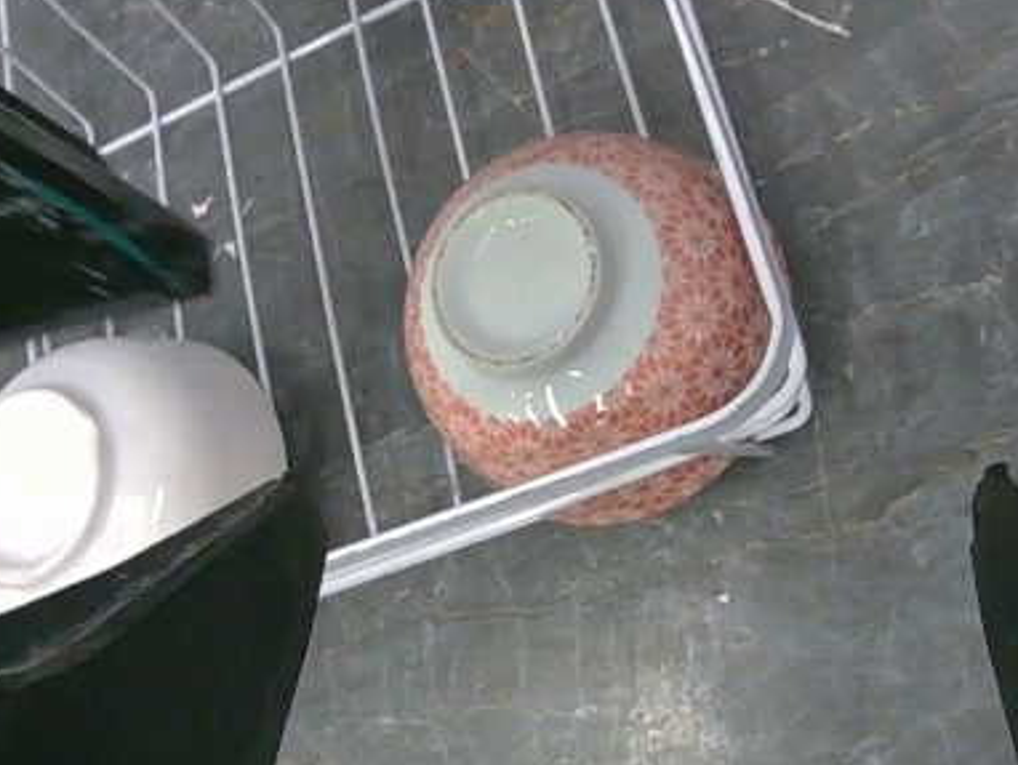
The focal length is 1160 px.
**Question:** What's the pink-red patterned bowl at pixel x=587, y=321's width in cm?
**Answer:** 9.5cm

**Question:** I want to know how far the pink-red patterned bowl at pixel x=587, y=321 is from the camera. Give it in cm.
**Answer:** 28.6cm

